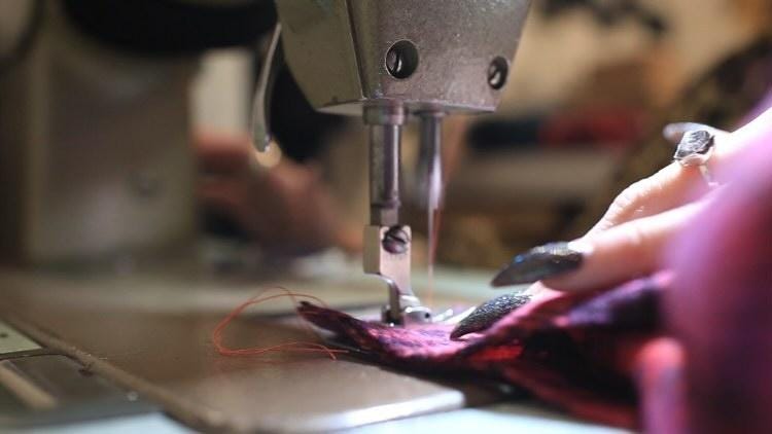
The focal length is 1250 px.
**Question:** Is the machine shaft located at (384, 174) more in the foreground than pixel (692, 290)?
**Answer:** No.

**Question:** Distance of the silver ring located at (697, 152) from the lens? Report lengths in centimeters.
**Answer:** Approx. 30.4 cm.

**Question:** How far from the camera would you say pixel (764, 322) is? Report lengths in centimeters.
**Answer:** Approx. 24.3 cm.

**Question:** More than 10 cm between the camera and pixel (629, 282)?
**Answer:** Yes.

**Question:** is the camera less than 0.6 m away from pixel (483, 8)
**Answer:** Yes.

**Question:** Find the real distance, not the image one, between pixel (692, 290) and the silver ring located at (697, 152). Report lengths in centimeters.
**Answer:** Approx. 6.4 cm.

